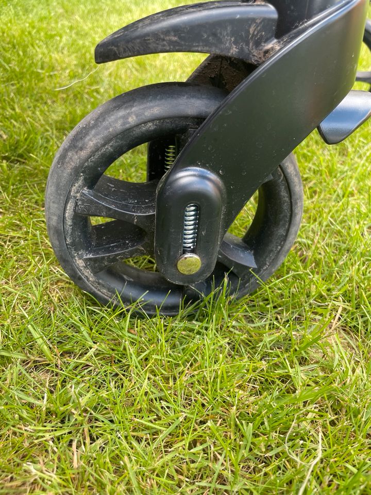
Query: Tell me the distance between the camera and the metal coil spring seen at (190,228). Use inches. Return JSON.
Result: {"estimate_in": 19.3}
Query: depth of the wheel spoke seen at (119,202)
Use inches. Return JSON.
Result: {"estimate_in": 19.5}
Query: What distance is there between the metal coil spring seen at (190,228) and the surface at (199,345)? Use inches. Return JSON.
Result: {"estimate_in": 3.6}
Query: depth of the surface at (331,135)
Use inches. Return JSON.
Result: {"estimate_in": 19.3}
